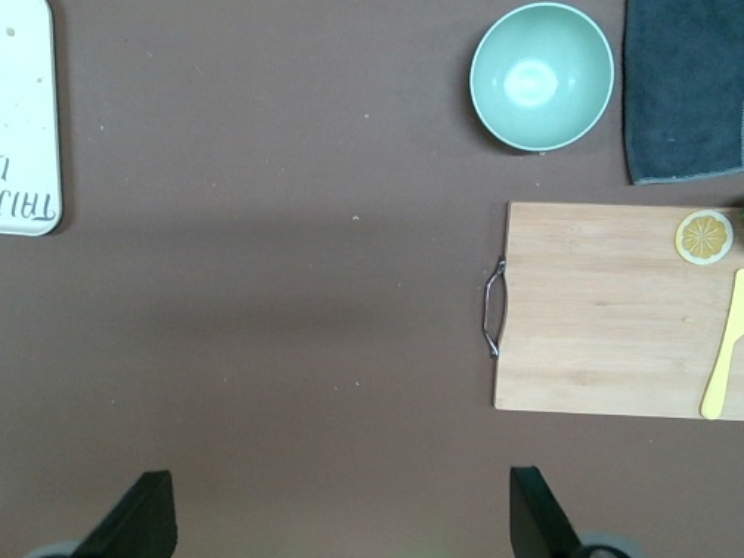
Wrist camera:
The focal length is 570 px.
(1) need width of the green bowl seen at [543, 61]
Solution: 5 in
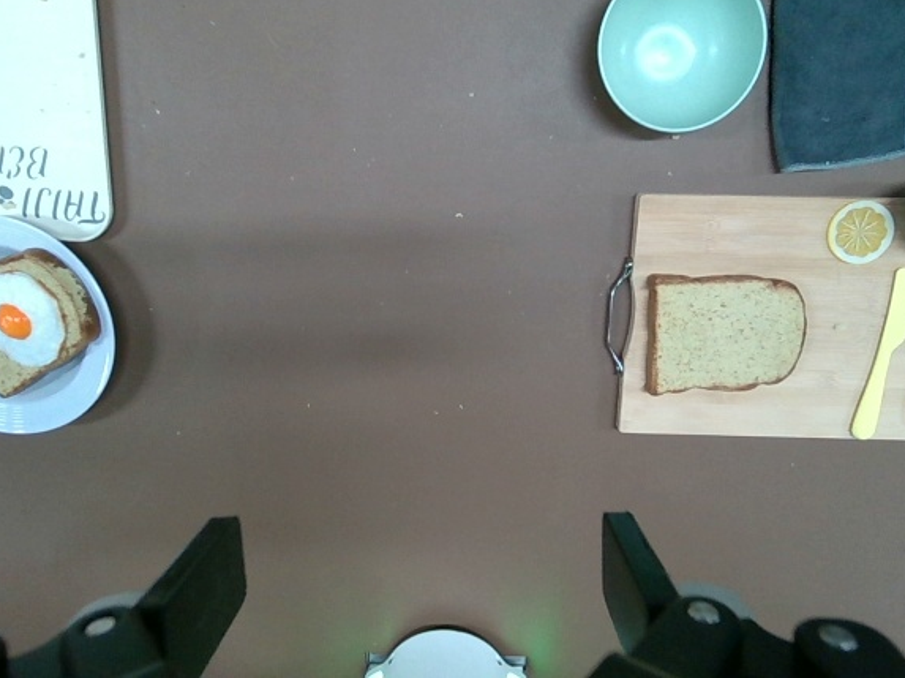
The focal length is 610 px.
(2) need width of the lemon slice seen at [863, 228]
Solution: 2 in
